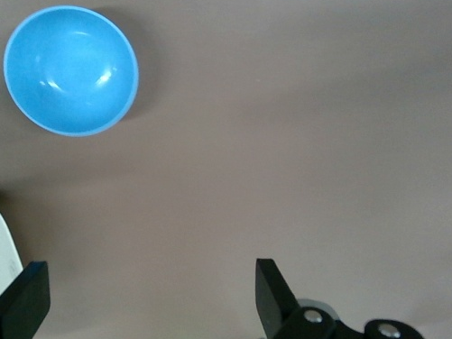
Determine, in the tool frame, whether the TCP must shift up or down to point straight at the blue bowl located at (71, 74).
Up
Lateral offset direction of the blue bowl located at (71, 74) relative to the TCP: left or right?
Left
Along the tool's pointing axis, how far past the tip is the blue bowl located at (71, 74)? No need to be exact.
0.25 m
